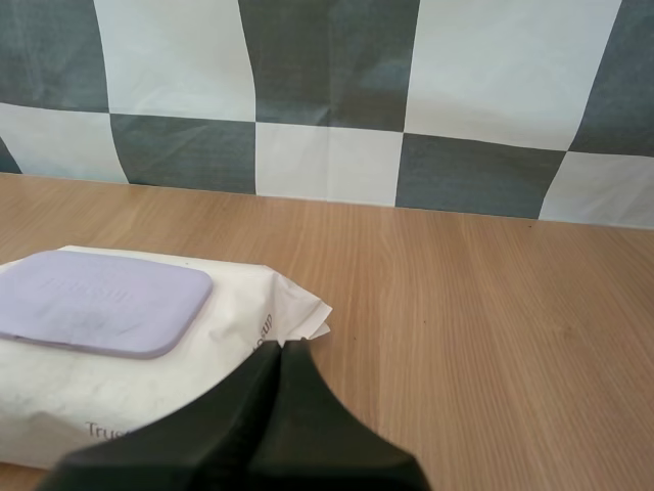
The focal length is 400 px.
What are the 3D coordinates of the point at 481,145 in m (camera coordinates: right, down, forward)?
(0.152, -0.104, 0.394)

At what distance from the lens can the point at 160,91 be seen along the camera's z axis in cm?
40.9

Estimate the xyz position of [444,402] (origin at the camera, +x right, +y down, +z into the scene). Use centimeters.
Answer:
(7.1, 9.5, 24.4)

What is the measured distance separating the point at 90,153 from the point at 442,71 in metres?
0.39

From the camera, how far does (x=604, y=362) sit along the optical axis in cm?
27.4

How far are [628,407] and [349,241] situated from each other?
24.2 cm

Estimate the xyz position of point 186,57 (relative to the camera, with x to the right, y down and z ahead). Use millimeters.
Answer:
(-141, -190, 389)

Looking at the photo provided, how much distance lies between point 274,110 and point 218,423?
0.39m

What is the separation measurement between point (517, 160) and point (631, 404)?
239mm

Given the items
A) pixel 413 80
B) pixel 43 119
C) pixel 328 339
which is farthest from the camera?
pixel 43 119

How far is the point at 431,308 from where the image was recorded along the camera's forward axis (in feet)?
1.03

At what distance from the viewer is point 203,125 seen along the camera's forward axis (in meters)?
0.42

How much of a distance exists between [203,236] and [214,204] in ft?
0.21

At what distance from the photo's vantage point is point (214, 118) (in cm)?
42.0

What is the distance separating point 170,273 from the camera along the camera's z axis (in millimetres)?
224

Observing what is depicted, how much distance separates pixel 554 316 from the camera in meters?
0.31

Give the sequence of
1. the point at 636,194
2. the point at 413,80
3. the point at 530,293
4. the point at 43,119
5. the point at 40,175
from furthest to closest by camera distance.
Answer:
the point at 40,175
the point at 43,119
the point at 636,194
the point at 413,80
the point at 530,293

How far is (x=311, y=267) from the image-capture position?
13.69 inches

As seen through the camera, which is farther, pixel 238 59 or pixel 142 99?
pixel 142 99

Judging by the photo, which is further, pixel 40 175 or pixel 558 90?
pixel 40 175

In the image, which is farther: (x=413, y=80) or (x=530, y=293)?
(x=413, y=80)

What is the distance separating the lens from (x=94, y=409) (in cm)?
15.8

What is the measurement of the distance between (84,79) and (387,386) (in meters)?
0.42
